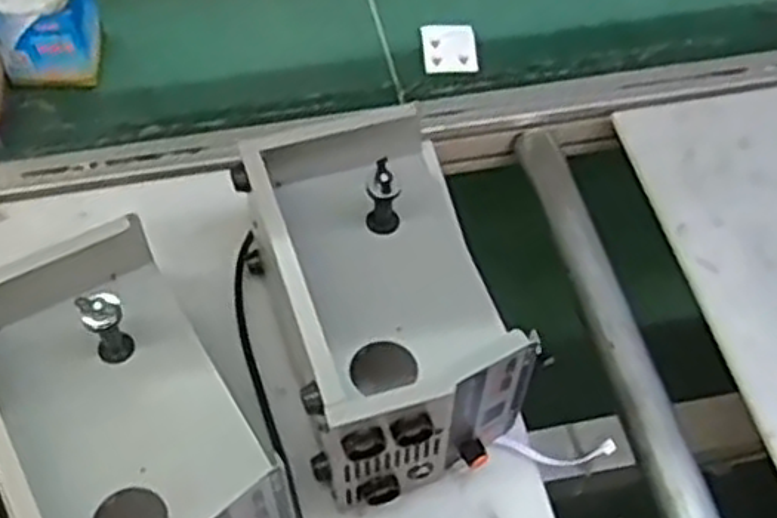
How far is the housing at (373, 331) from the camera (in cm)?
78.8
